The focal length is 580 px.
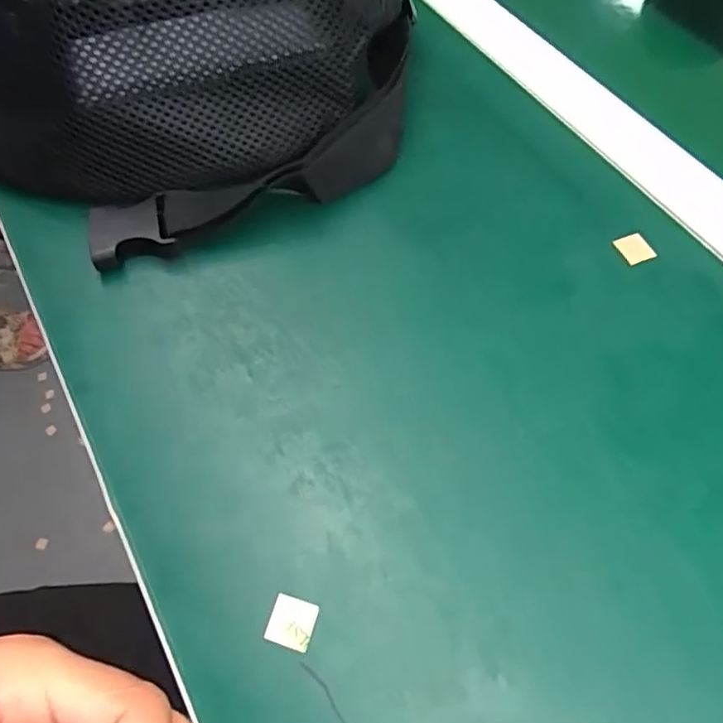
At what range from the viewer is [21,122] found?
0.897ft

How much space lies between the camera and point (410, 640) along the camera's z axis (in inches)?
8.18

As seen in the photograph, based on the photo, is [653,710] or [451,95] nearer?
[653,710]

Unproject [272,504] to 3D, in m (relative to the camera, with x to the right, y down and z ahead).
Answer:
(-0.035, 0.056, 0.228)

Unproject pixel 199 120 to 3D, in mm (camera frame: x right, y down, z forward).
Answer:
(-79, -117, 273)

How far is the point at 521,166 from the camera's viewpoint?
0.318 metres

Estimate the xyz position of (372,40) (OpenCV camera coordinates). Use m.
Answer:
(0.005, -0.166, 0.292)

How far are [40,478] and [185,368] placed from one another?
809 millimetres

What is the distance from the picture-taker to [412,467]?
9.40 inches

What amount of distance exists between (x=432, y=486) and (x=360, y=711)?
8.2 cm

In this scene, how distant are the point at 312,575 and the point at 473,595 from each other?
0.059m

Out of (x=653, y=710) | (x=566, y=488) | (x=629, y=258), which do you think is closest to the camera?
(x=653, y=710)

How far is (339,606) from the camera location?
21.2 cm

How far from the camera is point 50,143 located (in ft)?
0.898

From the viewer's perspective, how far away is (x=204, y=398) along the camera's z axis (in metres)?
0.247

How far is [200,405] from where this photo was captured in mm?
246

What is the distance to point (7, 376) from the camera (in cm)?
97.5

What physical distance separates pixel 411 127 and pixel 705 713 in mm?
284

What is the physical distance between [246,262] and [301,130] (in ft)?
0.254

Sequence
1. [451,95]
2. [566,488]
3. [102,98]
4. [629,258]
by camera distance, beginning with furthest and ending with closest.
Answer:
1. [451,95]
2. [629,258]
3. [102,98]
4. [566,488]

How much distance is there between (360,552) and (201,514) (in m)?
0.063

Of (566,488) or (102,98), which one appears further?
(102,98)

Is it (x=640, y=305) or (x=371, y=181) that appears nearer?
(x=640, y=305)
